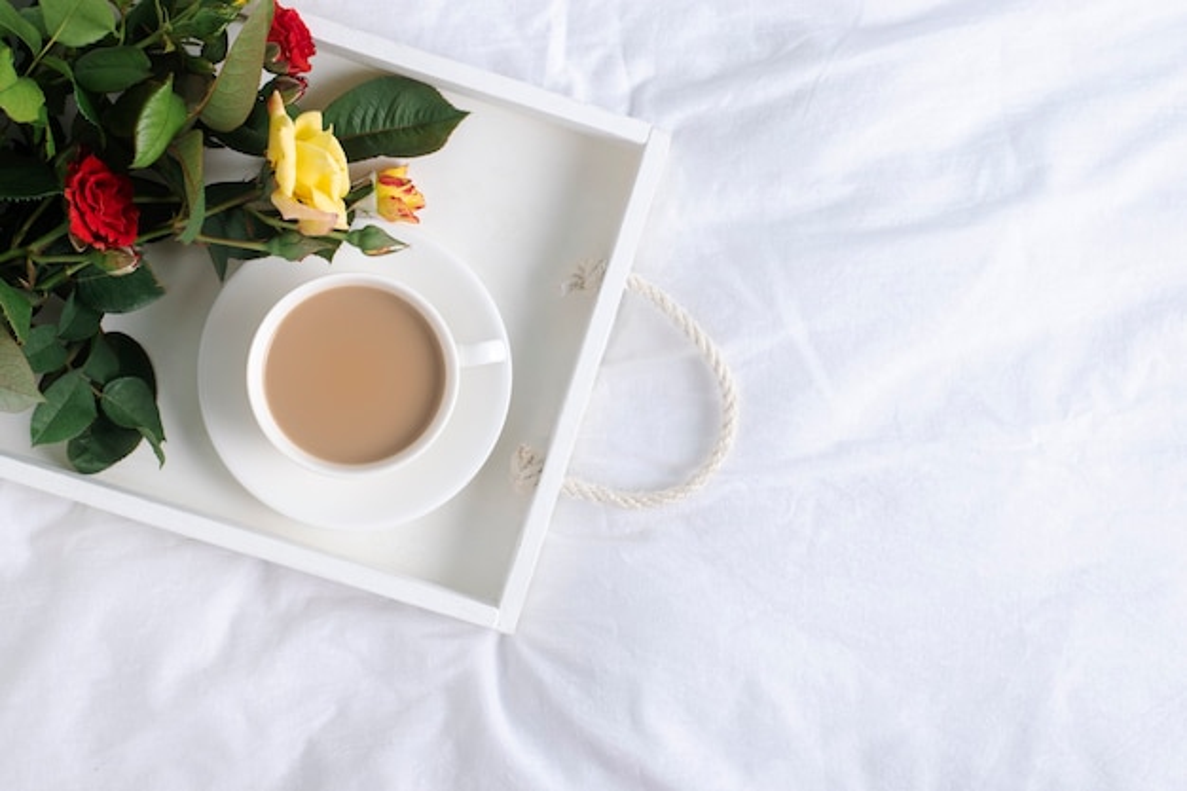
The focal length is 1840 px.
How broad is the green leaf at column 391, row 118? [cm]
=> Something like 3.7cm.
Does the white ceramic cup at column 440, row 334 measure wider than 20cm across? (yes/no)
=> No
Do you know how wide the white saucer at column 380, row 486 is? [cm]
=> About 14.6cm.
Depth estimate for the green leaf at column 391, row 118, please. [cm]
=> That's 85.1cm.
